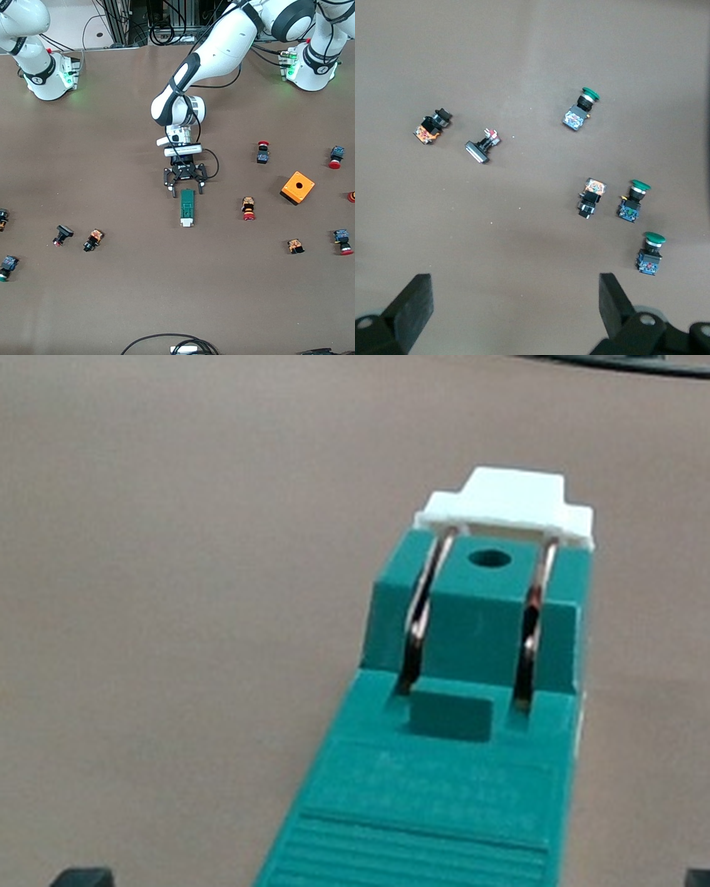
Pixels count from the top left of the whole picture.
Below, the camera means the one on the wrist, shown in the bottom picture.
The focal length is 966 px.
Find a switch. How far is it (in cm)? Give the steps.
Position in the image: (425, 808)
Edge pixels: (305, 777), (566, 808)
Size in the image = √((566 − 305)² + (808 − 777)²) = 263 px
Physical size ≈ 4.3 cm
Depth = focal length × physical size / size in the image = 966 × 4.3 / 263 = 15.8 cm
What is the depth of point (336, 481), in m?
0.36
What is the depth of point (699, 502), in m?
0.36
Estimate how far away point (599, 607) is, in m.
0.28
